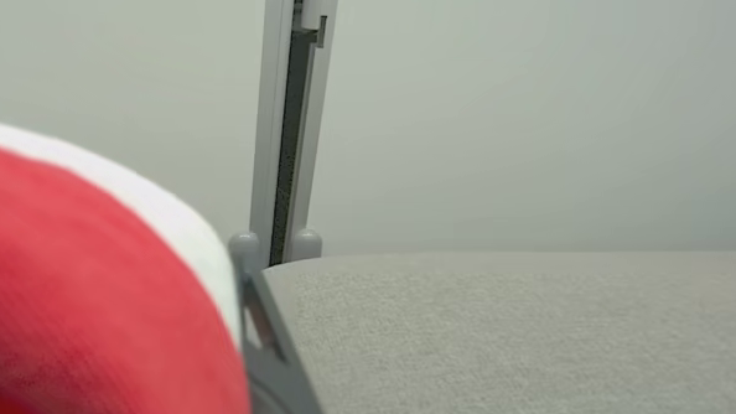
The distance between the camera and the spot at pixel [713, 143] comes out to 92.6 centimetres.
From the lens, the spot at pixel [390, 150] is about 76.9 centimetres away.
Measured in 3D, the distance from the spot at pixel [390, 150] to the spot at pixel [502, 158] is 14.9 centimetres.
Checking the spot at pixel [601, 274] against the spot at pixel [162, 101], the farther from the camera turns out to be the spot at pixel [162, 101].
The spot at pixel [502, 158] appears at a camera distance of 82.7 centimetres.
